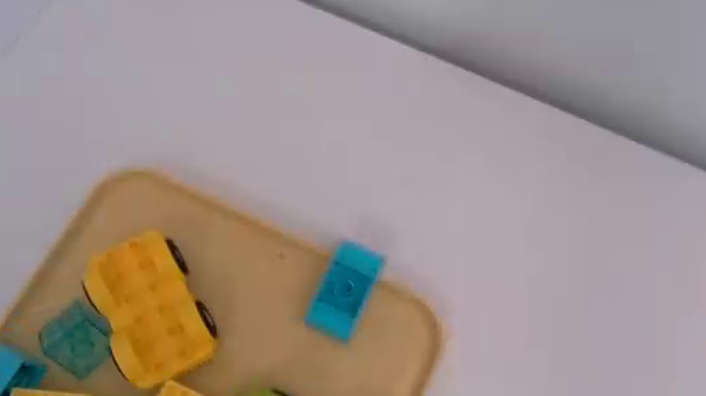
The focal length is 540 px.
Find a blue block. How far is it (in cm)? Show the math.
Location: (335, 313)
Opposite edges: (325, 332), (365, 248)
Size in pixels = sqrt((365 - 325)**2 + (332 - 248)**2) = 93 px
True size ~ 6.0 cm
Distance = focal length * true size / size in pixels = 540 * 6.0 / 93 = 34.8 cm
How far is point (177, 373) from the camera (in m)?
0.331
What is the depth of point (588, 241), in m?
0.394
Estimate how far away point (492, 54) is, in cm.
43.5
